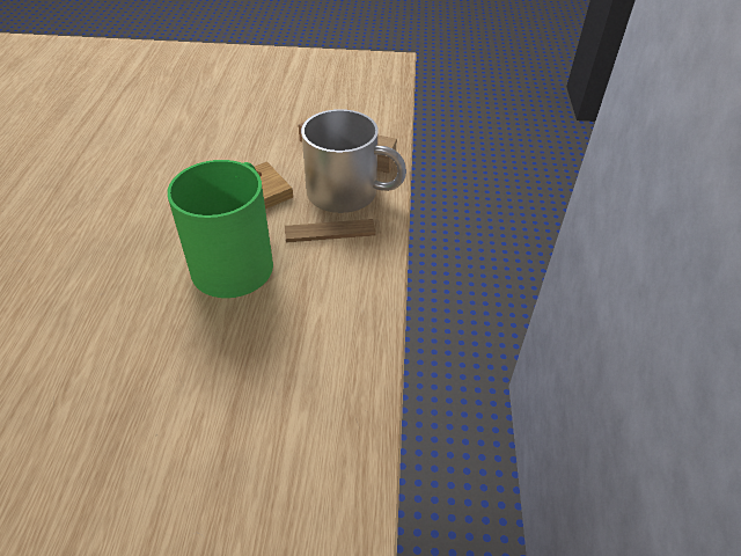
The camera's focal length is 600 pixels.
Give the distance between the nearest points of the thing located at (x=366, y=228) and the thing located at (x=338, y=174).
21 millimetres
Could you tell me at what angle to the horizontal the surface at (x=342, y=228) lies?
2°
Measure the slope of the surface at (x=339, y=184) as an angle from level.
90°
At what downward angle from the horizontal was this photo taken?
47°
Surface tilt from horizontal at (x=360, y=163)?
90°
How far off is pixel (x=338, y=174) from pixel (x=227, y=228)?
165 millimetres
